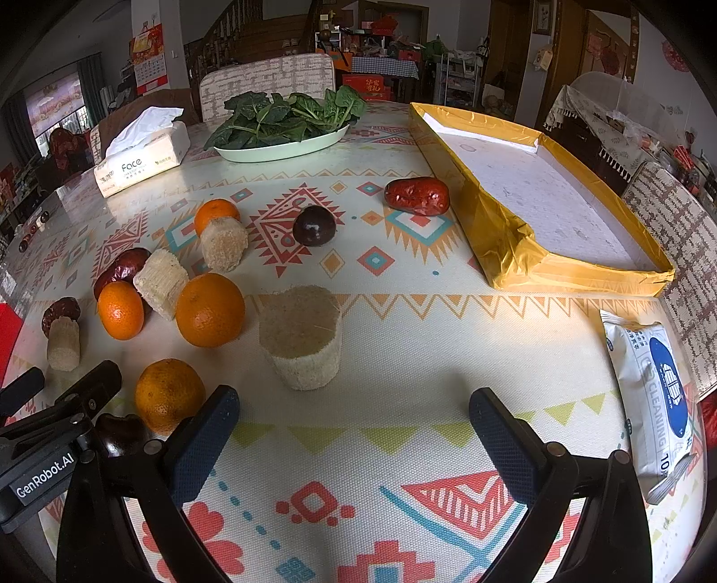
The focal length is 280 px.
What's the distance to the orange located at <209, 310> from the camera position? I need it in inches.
4.2 in

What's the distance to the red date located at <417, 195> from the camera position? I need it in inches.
6.7 in

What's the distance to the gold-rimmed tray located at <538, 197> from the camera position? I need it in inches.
8.7 in

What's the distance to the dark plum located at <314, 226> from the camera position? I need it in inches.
6.0 in

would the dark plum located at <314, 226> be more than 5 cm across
no

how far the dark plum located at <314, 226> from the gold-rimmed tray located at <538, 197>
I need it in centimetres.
23.4 cm

